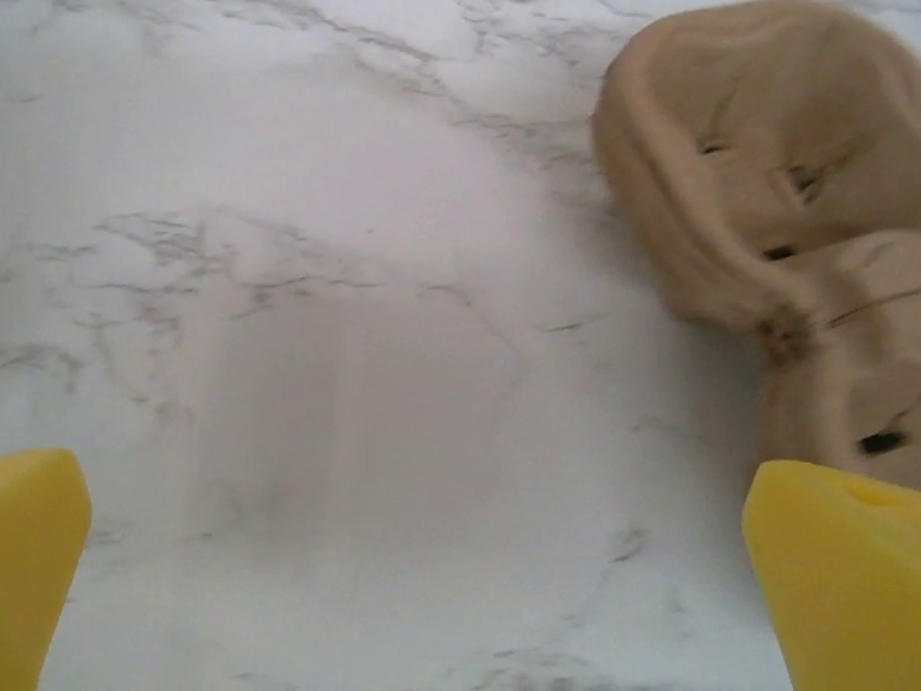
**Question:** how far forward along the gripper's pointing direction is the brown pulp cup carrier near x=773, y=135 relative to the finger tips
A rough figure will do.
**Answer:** 167 millimeters

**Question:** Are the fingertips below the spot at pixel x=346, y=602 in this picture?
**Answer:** no

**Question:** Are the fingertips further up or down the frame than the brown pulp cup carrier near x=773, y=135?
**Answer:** down

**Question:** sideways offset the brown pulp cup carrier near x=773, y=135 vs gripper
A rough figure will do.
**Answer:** right: 128 millimeters

